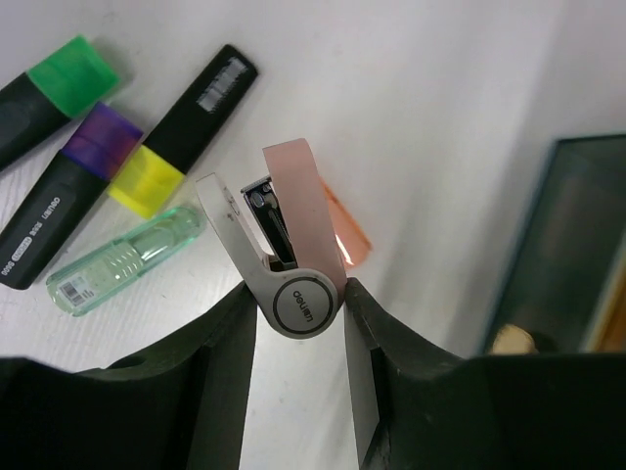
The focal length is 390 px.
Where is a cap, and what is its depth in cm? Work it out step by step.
Location: (74, 77)
Edges: (48, 98), (98, 55)
Size in pixels = √((98 − 48)² + (98 − 55)²) = 66 px
Real size ≈ 3.2 cm
Depth = focal length × real size / size in pixels = 390 × 3.2 / 66 = 18.9 cm
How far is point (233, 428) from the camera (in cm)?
9.8
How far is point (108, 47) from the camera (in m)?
0.20
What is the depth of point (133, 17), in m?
0.20
